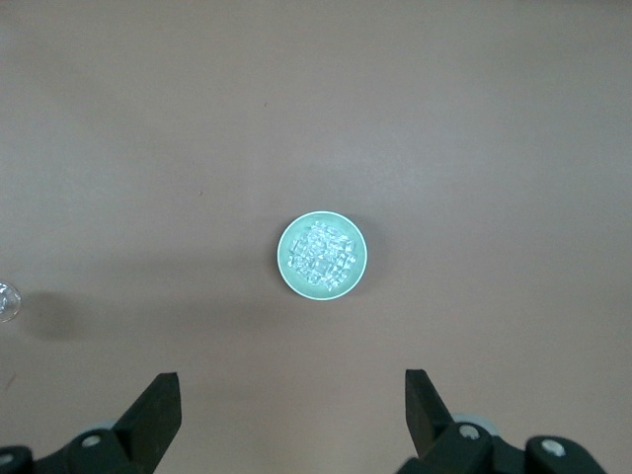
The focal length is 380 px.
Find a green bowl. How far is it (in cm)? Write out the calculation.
Position in the image: (297, 281)
Edges: (277, 255), (366, 255)
Apparent size = 366 - 277 = 89 px
Actual size ≈ 13.7 cm
Depth = focal length × actual size / apparent size = 380 × 13.7 / 89 = 58.5 cm
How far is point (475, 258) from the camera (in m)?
0.629
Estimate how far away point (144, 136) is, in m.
0.610
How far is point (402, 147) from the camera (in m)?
0.614
